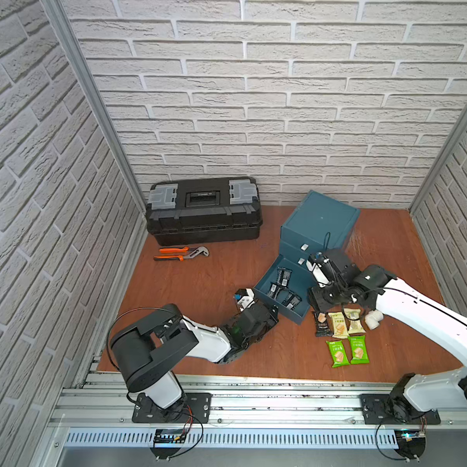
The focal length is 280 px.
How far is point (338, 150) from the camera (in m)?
1.050
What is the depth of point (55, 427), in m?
0.733
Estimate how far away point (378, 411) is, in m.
0.751
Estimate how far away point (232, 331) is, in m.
0.719
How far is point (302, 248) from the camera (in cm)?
86.5
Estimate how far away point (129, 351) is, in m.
0.465
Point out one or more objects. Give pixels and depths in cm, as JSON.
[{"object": "orange handled groove pliers", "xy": [186, 252], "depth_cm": 107.5}, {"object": "black plastic toolbox", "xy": [197, 211], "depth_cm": 98.7}]
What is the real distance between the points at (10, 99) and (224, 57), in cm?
52.3
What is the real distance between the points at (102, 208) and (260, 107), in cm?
63.1
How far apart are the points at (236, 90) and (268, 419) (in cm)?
96.1
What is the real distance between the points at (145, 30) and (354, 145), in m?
0.747
